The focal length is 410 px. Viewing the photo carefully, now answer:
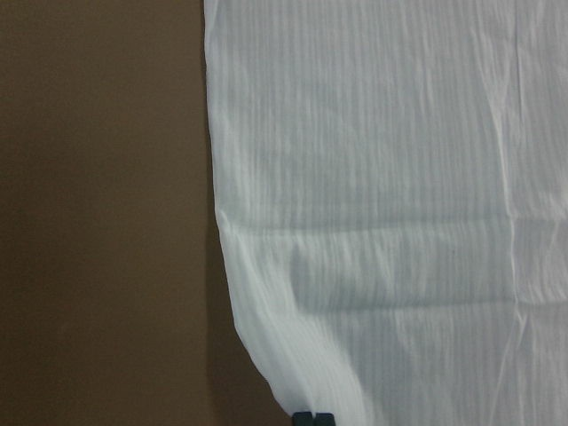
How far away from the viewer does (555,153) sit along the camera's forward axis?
0.219m

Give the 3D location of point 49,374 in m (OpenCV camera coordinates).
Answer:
(-0.111, 0.075, 0.194)

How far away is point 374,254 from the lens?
0.208 metres

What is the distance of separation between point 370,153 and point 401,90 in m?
0.041

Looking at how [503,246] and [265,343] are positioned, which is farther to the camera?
[503,246]

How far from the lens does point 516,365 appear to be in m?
0.201

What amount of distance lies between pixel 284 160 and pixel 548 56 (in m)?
0.158

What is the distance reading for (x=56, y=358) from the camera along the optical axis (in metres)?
0.195

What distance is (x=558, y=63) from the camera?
0.227m

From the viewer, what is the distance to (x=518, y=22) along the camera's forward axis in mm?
229

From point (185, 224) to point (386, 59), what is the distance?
0.460ft

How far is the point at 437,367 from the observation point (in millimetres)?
199

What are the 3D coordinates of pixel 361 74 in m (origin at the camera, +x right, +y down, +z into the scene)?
(0.042, -0.076, 0.224)

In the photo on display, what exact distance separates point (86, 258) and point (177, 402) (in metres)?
0.082

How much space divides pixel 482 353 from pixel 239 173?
150 mm

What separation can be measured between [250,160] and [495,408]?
0.559 ft

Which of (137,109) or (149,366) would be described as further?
(137,109)

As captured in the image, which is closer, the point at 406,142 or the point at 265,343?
the point at 265,343

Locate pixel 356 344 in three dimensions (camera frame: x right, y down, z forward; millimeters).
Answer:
(35, 63, 200)

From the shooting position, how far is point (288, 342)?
0.179 m

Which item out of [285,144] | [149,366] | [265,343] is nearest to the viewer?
[265,343]

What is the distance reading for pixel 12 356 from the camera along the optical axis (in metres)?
0.195

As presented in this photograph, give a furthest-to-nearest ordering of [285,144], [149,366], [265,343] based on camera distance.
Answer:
[285,144], [149,366], [265,343]
